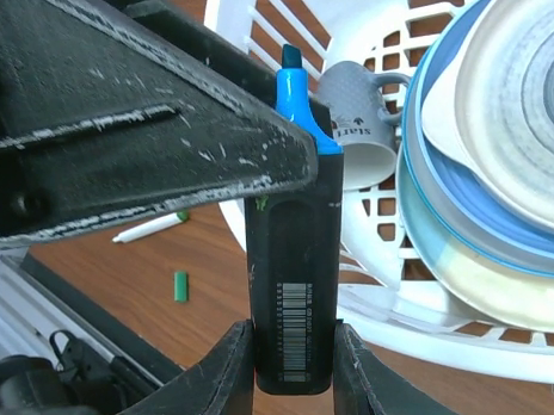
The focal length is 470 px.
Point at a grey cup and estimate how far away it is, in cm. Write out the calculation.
Pixel: (364, 125)
Edge pixels: (346, 189), (366, 69)
Size in pixels = sqrt((366 - 346)^2 + (189 - 69)^2) = 122 px
Actual size: about 9.6 cm
Depth = focal length * actual size / size in pixels = 470 * 9.6 / 122 = 37.0 cm
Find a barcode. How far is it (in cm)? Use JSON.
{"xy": [295, 314], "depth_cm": 13.5}
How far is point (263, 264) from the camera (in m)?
0.129
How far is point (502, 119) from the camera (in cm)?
29.7
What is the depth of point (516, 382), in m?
0.338
